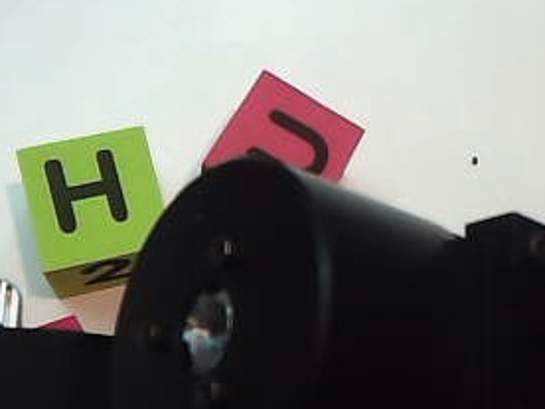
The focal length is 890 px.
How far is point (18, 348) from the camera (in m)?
0.21
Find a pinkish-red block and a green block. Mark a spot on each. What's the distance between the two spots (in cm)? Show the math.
Pinkish-red block: pixel (281, 123), depth: about 40.5 cm
Green block: pixel (93, 196), depth: about 35.3 cm
Offset in the image plane: about 8.0 cm
Depth offset = 40.5 - 35.3 = 5.2 cm
Straight-line distance = sqrt(offset in the image plane^2 + depth offset^2) = sqrt(8.0^2 + 5.2^2) = 9.5 cm
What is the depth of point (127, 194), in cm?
35.5
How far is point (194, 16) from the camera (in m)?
0.43
